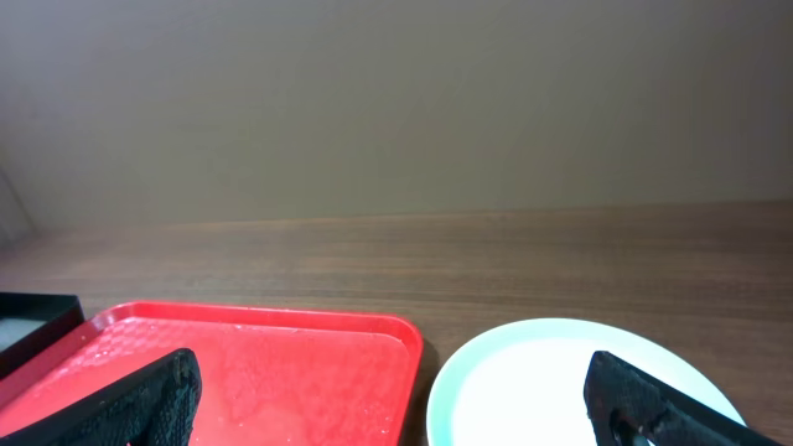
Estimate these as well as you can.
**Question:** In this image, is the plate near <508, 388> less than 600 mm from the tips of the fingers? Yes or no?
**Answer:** Yes

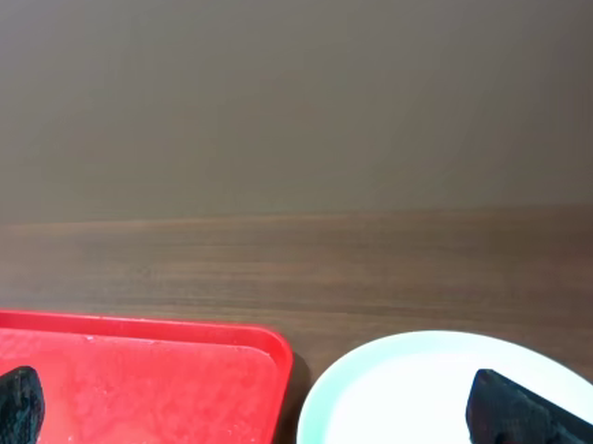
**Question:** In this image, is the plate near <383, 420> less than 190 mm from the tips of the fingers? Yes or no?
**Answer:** No

